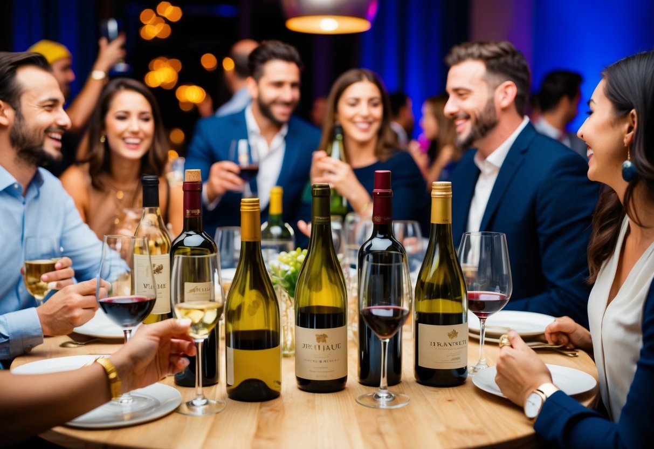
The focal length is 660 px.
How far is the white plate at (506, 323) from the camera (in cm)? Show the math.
Edge pixels: (467, 320), (553, 321)
Real span ≈ 22.6 cm
Apparent span = √((553 − 467)² + (321 − 320)²) = 86 px
Depth = focal length × real span ÷ apparent span = 660 × 22.6 ÷ 86 = 173.4 cm
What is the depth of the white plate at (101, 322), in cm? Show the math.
Edge pixels: (73, 330), (123, 336)
Real span ≈ 12.9 cm
Apparent span = √((123 − 73)² + (336 − 330)²) = 50 px
Depth = focal length × real span ÷ apparent span = 660 × 12.9 ÷ 50 = 170.3 cm
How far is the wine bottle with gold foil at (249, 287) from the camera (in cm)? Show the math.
Edge pixels: (249, 198), (254, 401)
Real span ≈ 39.4 cm
Apparent span = √((254 − 249)² + (401 − 198)²) = 203 px
Depth = focal length × real span ÷ apparent span = 660 × 39.4 ÷ 203 = 128.1 cm
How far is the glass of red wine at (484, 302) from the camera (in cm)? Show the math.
Edge pixels: (474, 231), (487, 367)
Real span ≈ 29.5 cm
Apparent span = √((487 − 474)² + (367 − 231)²) = 137 px
Depth = focal length × real span ÷ apparent span = 660 × 29.5 ÷ 137 = 142.1 cm
